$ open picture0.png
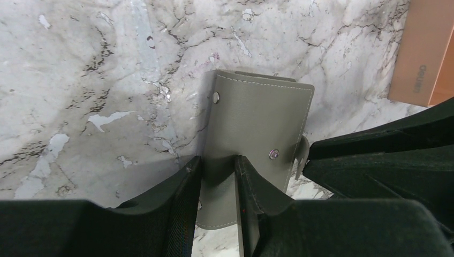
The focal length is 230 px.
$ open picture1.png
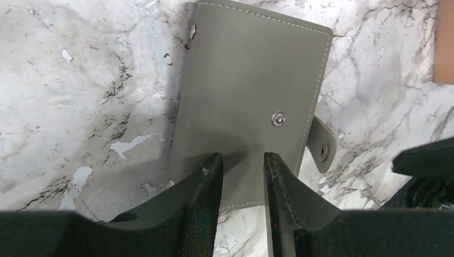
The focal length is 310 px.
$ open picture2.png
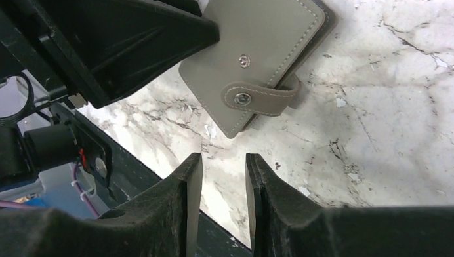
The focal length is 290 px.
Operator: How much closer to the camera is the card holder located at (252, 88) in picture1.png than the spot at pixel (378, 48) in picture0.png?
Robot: 9.2 centimeters
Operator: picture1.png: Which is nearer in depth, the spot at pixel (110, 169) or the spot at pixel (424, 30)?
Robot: the spot at pixel (110, 169)
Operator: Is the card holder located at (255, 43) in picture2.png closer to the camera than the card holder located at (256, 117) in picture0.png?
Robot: no
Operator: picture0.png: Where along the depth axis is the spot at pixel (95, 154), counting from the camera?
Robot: approx. 11.4 centimeters
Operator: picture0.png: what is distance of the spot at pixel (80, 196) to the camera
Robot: approx. 11.6 centimeters
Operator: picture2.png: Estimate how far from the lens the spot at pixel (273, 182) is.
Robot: approx. 9.9 centimeters
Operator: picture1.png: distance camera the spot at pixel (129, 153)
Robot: approx. 14.4 centimeters
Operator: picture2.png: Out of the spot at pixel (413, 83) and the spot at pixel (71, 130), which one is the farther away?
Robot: the spot at pixel (71, 130)
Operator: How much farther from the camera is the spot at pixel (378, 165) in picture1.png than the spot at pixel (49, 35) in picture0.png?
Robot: 19.1 centimeters
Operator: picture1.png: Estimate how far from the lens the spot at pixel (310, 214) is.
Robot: approx. 7.3 centimeters
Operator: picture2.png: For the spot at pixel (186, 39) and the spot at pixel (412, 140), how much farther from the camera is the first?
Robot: approx. 3.4 centimeters
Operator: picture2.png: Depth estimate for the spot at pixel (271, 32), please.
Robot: approx. 15.8 centimeters
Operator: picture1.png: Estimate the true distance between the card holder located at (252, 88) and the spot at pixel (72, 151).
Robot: approx. 8.1 centimeters
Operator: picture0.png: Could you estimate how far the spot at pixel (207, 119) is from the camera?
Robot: approx. 14.5 centimeters
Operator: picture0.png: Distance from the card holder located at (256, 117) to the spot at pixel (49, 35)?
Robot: approx. 10.6 centimeters
